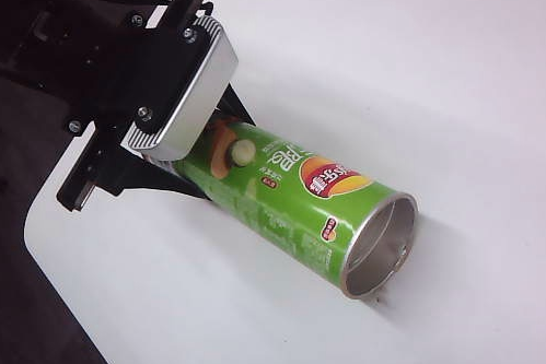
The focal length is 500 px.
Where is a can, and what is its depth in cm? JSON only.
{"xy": [344, 224], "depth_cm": 24.2}
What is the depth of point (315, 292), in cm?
34.2
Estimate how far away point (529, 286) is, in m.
0.272
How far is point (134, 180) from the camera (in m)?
0.323
